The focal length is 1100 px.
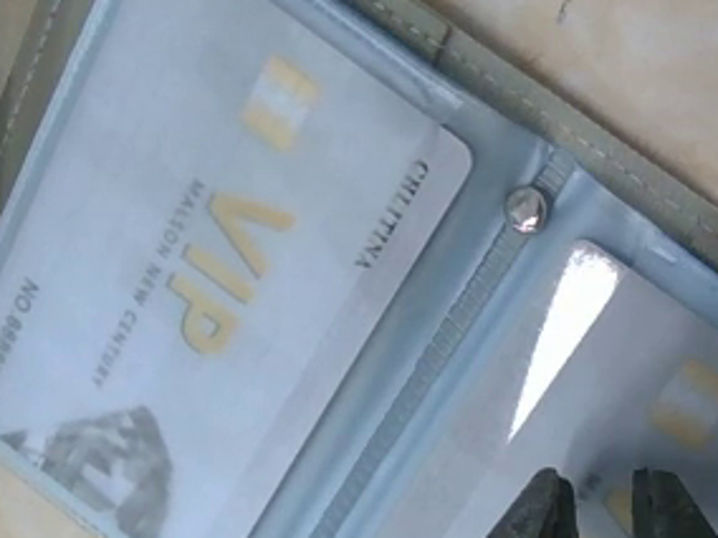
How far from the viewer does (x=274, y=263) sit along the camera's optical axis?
6.47 inches

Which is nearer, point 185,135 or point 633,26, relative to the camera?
point 633,26

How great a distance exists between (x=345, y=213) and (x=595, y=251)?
1.39 inches

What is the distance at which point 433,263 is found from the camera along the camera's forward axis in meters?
0.155

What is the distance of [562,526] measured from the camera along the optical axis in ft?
0.420

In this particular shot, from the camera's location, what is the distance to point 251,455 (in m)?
0.172

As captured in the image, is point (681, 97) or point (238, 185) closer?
point (681, 97)

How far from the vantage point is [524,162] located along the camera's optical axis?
5.90 inches

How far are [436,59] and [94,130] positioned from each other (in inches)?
2.03

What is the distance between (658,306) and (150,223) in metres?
0.075

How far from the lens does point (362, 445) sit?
0.165m

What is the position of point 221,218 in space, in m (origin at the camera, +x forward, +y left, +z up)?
(0.167, 0.019, 0.007)

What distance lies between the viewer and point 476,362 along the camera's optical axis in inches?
6.13

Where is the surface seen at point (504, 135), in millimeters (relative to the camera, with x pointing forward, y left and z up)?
(150, -20, 18)

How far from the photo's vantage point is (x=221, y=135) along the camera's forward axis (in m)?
0.164

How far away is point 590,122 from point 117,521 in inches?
3.88

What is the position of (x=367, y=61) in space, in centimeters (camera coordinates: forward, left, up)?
(15.3, -0.2, 2.8)

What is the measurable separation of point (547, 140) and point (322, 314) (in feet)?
0.134

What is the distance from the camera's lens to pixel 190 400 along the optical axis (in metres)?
0.175
